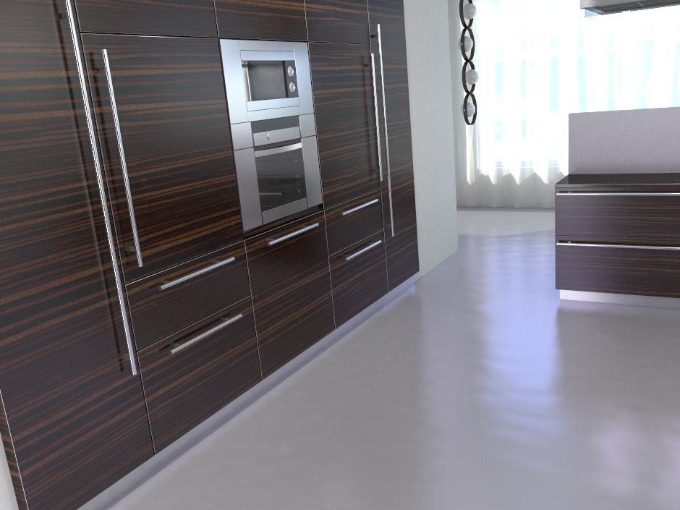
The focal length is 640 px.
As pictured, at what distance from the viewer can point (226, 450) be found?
10.0 ft

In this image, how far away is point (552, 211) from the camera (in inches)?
303

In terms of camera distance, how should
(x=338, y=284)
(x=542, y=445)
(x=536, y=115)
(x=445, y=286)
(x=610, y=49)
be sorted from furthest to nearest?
(x=536, y=115) → (x=610, y=49) → (x=445, y=286) → (x=338, y=284) → (x=542, y=445)

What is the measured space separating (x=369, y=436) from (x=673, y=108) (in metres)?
3.13

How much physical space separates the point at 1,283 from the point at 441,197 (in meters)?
4.27

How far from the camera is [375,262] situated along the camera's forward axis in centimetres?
464

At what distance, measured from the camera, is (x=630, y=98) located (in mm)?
7111

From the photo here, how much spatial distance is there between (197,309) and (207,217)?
443mm

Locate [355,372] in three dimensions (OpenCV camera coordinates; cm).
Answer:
(9, 69, 377)

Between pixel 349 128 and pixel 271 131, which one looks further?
pixel 349 128

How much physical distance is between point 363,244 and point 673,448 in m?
2.33

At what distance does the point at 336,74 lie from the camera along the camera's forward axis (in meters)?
4.05

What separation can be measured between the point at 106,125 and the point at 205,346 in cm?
115

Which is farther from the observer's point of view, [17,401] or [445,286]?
[445,286]

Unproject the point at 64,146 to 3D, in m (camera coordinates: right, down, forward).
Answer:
(-1.03, -0.40, 2.40)

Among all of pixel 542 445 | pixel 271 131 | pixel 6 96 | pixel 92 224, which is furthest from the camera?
pixel 271 131

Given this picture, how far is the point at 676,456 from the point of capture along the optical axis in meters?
2.69

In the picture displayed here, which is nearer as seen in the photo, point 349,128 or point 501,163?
point 349,128

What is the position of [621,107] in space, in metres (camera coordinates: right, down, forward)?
(3.18, -1.67, 7.23)

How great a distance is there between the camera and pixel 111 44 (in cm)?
256

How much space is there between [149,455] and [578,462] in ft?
6.08

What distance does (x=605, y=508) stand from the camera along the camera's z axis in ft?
7.88

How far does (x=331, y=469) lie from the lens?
2820 mm
